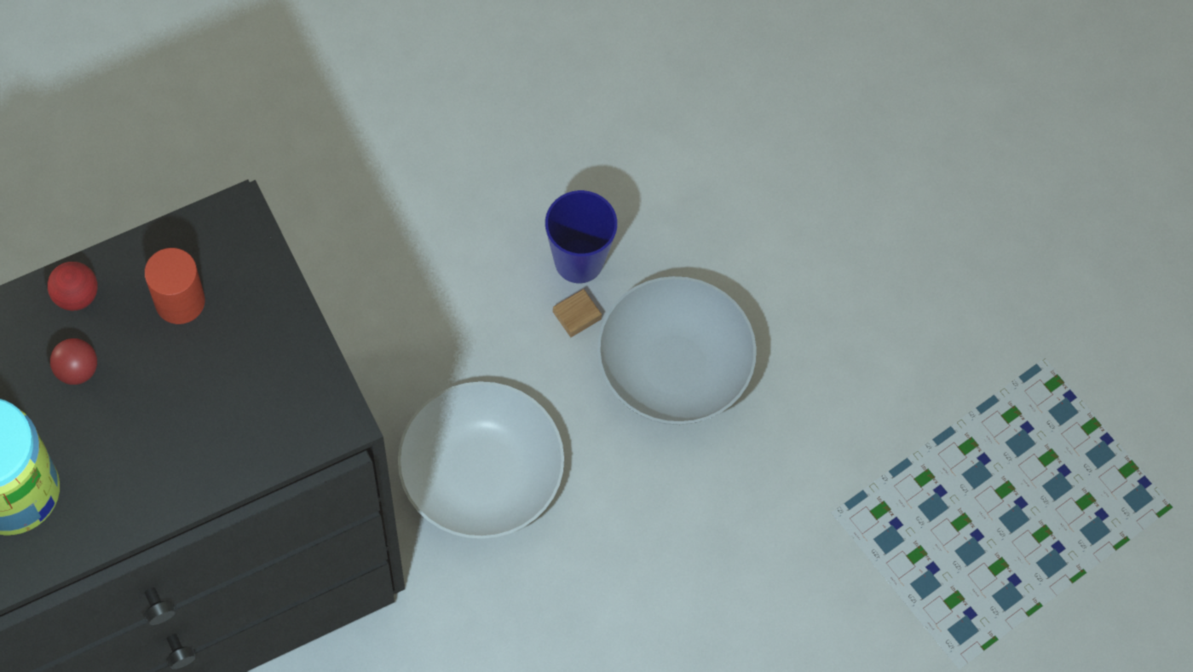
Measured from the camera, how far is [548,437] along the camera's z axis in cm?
264.0

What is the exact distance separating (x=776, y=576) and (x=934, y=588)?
0.164m

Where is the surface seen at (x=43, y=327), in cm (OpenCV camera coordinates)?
(-48.5, -0.8, 220.6)

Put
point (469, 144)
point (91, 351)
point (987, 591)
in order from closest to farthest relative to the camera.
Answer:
point (91, 351)
point (987, 591)
point (469, 144)

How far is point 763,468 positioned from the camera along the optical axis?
2.664 metres

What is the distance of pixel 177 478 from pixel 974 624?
0.891m

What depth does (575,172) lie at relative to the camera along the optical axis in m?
2.789

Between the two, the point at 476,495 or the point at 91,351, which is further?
the point at 476,495

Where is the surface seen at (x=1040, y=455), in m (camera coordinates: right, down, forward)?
(0.472, 0.127, 2.678)

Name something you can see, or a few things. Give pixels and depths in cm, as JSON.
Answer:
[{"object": "ball", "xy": [73, 362], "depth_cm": 215.4}, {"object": "bowl", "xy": [481, 460], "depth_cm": 265.4}]

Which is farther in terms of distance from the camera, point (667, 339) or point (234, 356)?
point (667, 339)

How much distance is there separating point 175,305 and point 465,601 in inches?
22.39

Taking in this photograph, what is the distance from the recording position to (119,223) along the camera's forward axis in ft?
9.021

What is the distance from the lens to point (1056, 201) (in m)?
2.793

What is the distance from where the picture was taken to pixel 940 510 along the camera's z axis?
265.2cm

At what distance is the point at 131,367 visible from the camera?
2.194 m

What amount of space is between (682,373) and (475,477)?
25.0cm

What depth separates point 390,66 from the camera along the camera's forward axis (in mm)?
2833
